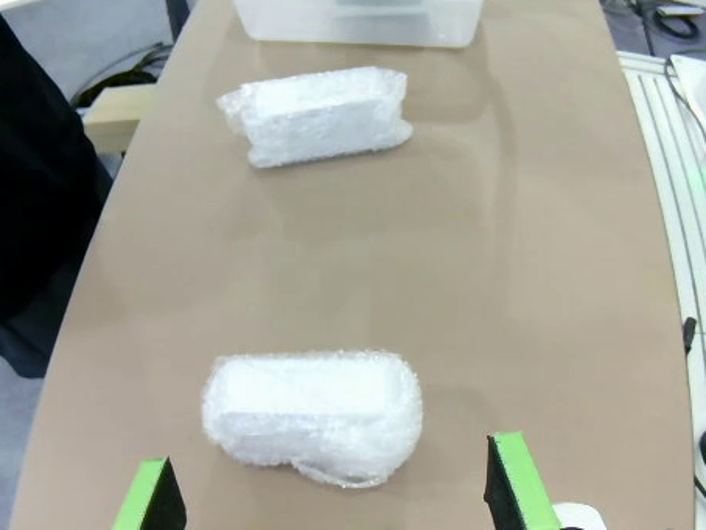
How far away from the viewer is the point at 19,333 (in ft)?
2.349

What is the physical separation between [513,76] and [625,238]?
0.813 ft

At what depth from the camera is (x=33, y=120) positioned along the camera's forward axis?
0.586 meters

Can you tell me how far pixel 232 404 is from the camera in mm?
376

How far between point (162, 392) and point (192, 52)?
0.466 metres

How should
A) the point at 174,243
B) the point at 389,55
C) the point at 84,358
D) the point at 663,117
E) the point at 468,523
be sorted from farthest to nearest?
1. the point at 663,117
2. the point at 389,55
3. the point at 174,243
4. the point at 84,358
5. the point at 468,523

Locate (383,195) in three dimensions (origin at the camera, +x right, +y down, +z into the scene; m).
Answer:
(0.031, -0.070, 0.565)

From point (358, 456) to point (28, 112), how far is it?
0.540 meters

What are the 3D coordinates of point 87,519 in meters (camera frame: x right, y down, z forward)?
(-0.226, 0.216, 0.412)

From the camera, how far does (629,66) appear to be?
2.827 ft

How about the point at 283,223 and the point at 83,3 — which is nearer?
the point at 283,223

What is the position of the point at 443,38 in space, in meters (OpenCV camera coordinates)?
(0.113, -0.280, 0.656)

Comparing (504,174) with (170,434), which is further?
(504,174)

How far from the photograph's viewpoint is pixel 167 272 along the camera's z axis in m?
0.532

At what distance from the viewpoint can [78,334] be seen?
0.502 meters

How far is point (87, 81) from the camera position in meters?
2.034

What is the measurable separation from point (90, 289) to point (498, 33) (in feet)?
1.927

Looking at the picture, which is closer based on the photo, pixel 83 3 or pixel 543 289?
pixel 543 289

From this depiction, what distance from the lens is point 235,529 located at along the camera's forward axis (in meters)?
0.409

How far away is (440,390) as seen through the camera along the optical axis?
460 millimetres

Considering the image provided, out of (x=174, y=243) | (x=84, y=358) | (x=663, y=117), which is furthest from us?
(x=663, y=117)

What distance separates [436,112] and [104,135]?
53.66 inches

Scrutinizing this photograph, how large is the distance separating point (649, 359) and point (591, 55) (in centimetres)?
42.0
